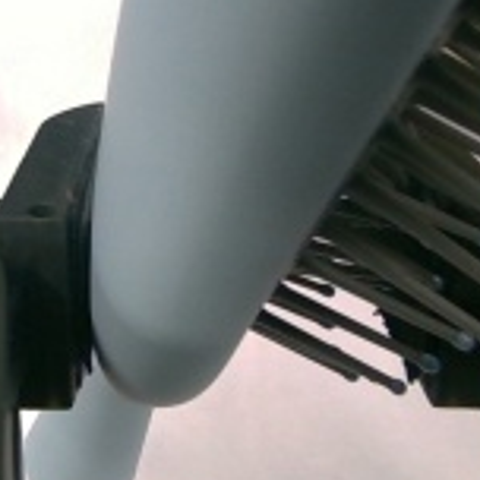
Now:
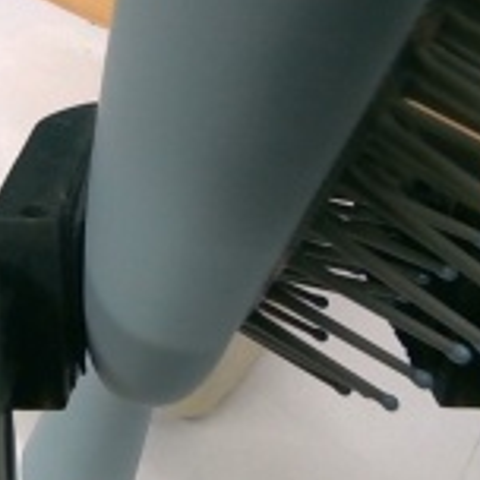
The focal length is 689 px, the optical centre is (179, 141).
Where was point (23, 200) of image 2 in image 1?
on the gripper
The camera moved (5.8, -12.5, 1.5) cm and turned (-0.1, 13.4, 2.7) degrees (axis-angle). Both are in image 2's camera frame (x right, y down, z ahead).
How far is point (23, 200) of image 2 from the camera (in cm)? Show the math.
In image 1: it moves with the camera, so can't triangulate
Estimated depth ≈ 8.1 cm
